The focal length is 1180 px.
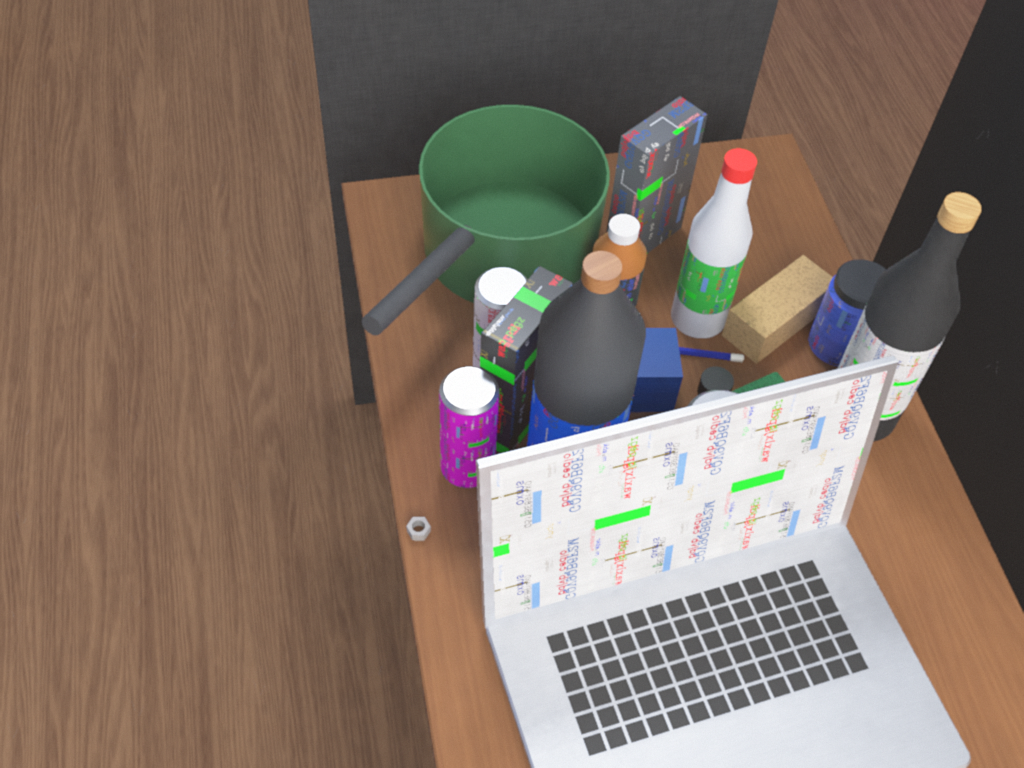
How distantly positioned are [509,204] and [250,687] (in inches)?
32.25

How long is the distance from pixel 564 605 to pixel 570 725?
0.110 meters

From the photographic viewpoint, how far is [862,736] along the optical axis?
100.8 cm

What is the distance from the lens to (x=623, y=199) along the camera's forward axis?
125.6cm

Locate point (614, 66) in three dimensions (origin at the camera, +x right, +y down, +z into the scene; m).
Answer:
(0.131, -0.405, 1.510)

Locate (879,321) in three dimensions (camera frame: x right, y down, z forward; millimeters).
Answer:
(333, -57, 1072)

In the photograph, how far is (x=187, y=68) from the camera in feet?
8.124

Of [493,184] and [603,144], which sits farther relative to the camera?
[603,144]

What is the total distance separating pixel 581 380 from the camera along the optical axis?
958mm

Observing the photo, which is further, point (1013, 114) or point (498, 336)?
point (1013, 114)

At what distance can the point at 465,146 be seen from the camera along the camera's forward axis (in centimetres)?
132.3

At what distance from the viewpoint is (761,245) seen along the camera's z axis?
1.351 meters

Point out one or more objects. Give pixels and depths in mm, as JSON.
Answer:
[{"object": "cap", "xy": [715, 380], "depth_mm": 1207}, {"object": "pot", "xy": [503, 196], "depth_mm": 1373}]

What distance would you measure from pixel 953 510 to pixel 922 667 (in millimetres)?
180

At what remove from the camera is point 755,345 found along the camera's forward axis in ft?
4.049

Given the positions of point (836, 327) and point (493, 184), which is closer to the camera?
point (836, 327)

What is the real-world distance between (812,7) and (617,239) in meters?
1.759

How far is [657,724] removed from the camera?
3.301 ft
